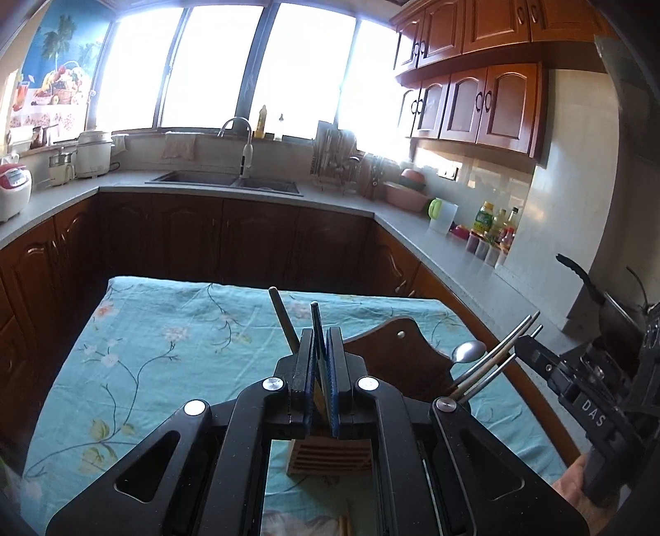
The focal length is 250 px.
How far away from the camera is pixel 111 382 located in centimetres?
23.1

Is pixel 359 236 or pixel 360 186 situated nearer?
pixel 359 236

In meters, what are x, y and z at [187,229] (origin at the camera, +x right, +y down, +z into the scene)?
(-0.616, -0.193, 1.082)

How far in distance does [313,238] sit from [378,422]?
3.848 feet

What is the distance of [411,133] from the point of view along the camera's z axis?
1332 millimetres

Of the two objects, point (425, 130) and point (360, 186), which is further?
point (360, 186)

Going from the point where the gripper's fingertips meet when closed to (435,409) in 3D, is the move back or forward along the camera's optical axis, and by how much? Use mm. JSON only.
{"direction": "back", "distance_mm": 68}

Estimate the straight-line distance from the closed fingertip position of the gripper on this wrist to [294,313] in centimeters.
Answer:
33.4

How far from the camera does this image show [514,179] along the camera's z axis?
2.928 ft

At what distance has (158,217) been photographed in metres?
1.02

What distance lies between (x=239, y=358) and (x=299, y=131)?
65.35 inches

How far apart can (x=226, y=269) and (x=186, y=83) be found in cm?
142.4

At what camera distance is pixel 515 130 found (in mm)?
616

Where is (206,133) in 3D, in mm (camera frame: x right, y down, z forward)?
(-727, -896, 1375)

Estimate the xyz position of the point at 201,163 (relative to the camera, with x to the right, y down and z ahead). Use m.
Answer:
(-0.745, -0.684, 1.402)

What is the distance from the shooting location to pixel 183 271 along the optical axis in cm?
117.2

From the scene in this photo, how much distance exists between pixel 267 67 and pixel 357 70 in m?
0.65

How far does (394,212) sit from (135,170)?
5.410 ft

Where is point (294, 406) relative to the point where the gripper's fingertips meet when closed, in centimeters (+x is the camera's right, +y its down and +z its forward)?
(-0.7, 0.7, -6.0)

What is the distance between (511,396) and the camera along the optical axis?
1.102 ft

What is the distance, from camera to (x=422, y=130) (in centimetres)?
122.4

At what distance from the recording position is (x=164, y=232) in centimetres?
106.1

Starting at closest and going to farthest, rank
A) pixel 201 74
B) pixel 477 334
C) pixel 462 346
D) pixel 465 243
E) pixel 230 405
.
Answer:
pixel 230 405, pixel 462 346, pixel 477 334, pixel 465 243, pixel 201 74

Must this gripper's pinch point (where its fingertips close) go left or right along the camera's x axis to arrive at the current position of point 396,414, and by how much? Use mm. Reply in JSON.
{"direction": "right", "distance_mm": 22}

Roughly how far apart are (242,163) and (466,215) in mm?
1322

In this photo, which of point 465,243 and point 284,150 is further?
point 284,150

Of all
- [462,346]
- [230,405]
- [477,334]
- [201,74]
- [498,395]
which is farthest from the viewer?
[201,74]
